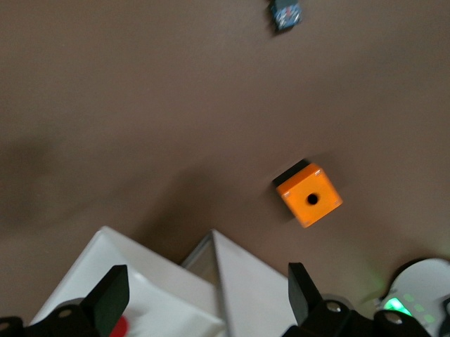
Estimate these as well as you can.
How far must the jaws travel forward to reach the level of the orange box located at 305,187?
27 centimetres
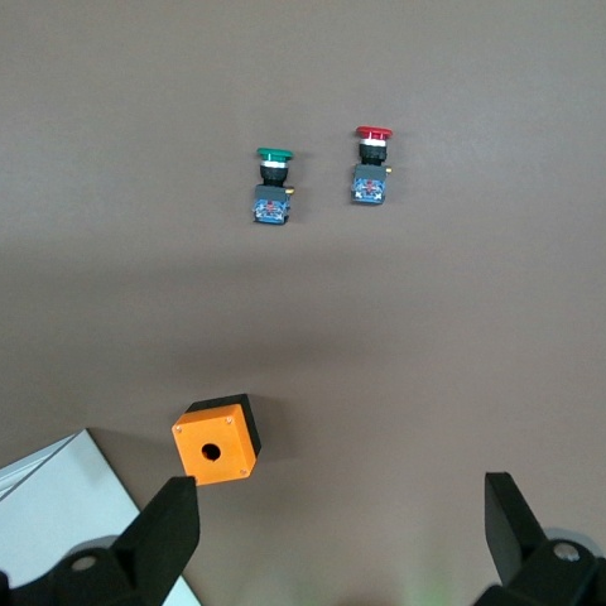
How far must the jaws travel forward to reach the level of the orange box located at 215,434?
37 centimetres
